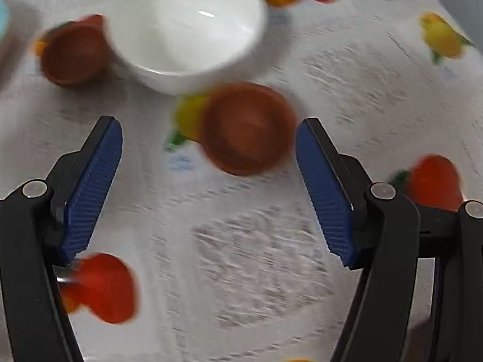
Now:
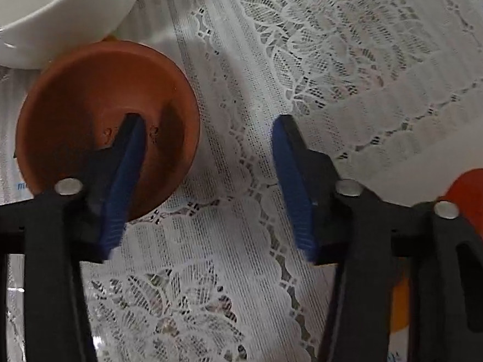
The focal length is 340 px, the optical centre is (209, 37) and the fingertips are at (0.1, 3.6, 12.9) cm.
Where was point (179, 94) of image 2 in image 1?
[285, 115]
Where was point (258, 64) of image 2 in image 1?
[313, 99]
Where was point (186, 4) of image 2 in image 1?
[269, 64]
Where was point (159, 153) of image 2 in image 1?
[270, 145]
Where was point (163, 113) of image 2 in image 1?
[273, 123]
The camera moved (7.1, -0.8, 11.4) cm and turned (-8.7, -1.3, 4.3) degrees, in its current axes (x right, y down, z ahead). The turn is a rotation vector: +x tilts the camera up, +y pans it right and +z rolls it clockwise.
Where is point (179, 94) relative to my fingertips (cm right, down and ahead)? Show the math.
In image 1: (285, 115)
Lens distortion: small
Without the rotation = (285, 115) rotated by (8.7, 1.3, -4.3) degrees = (295, 56)
Parallax in x = 295 - 179 = 116 px
Pixels from centre = 295 - 209 = 86 px
Depth = (focal length · move right - pixels from centre · move ahead) / parallax = (340 · 7.1 - 86 · 11.4) / 116 = (2414 - 980.4) / 116 = 1433.6 / 116 = 12.4 cm
Right of the camera = (x - centre x) · depth / focal length = (179 - 209) · 12.4 / 340 = -1.1 cm
Down from the camera = (y - centre y) · depth / focal length = (94 - 37) · 12.4 / 340 = 2.1 cm
From the fingertips = (right, down, depth) - fingertips = (-1.1, 2.1, 12.4) - (0.1, 3.6, 12.9) = (-1.2, -1.5, -0.5) cm
Is that point where the fingertips would close? maybe
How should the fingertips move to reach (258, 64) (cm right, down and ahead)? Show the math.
In image 1: (313, 99)
Lens distortion: too large to triangulate
Estimated depth ≈ 15.0 cm
Right of the camera = (x - centre x) · depth / focal length = (258 - 209) · 15.0 / 340 = 2.2 cm
Down from the camera = (y - centre y) · depth / focal length = (64 - 37) · 15.0 / 340 = 1.2 cm
From the fingertips = (right, down, depth) - fingertips = (2.2, 1.2, 15.0) - (0.1, 3.6, 12.9) = (2.1, -2.4, 2.1) cm
Is that point where the fingertips would close? no
